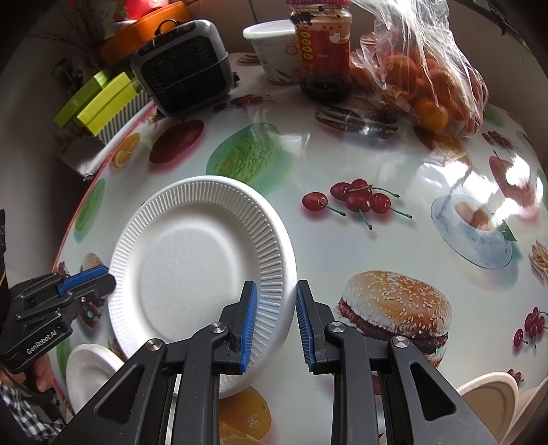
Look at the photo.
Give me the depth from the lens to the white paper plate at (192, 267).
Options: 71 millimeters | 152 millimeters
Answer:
152 millimeters
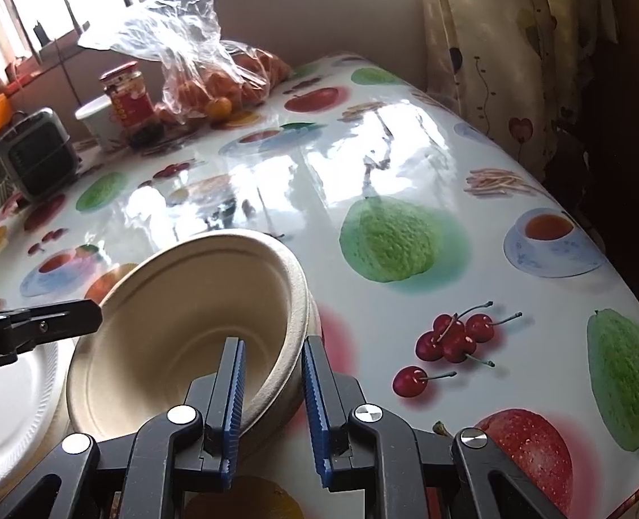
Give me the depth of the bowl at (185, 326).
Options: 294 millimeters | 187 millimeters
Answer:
187 millimeters
